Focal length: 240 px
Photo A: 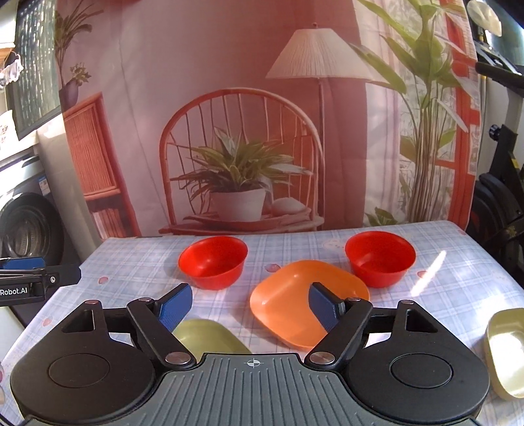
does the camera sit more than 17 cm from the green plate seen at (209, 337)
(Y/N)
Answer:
Y
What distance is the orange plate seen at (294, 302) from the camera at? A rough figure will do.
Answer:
Its depth is about 34 cm.
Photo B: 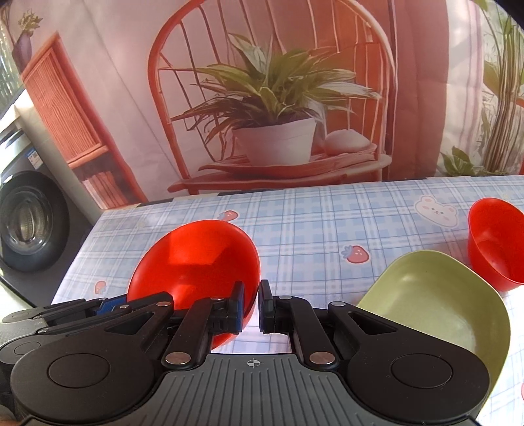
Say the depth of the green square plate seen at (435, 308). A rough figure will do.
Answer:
The camera is 16 cm from the green square plate seen at (435, 308).
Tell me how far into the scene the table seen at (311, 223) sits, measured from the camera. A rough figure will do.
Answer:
Roughly 30 cm.
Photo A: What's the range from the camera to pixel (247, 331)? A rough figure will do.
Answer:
Approximately 31 cm.
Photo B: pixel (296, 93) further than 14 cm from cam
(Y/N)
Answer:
Y
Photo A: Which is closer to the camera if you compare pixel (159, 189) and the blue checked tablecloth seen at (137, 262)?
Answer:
the blue checked tablecloth seen at (137, 262)
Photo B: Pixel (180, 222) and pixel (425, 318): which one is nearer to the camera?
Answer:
It's pixel (425, 318).
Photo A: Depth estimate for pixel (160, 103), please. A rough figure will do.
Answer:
Somewhere near 51 cm.
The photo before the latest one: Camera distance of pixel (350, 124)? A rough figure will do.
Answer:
About 50 cm from the camera.
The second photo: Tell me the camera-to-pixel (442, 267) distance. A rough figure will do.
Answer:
Maybe 16 cm.
